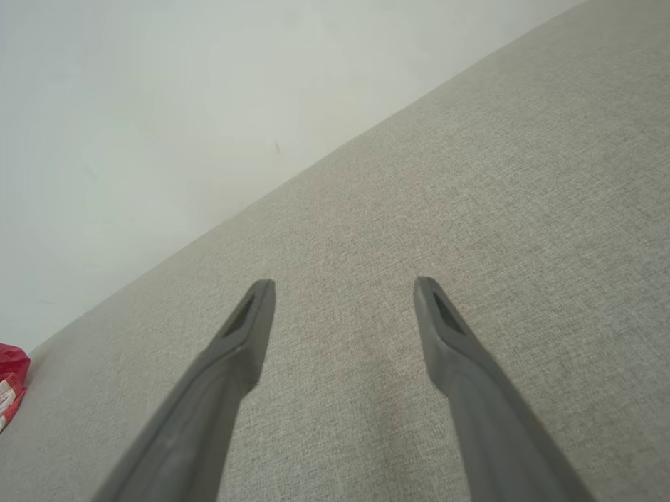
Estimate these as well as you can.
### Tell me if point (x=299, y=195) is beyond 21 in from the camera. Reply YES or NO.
NO.

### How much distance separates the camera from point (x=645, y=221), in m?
0.142 m.

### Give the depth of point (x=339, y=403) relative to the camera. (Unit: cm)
16.6 cm.

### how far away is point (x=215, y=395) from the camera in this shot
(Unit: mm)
70 mm.

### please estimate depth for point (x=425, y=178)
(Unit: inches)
9.5 in.

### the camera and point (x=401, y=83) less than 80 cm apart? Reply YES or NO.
YES.

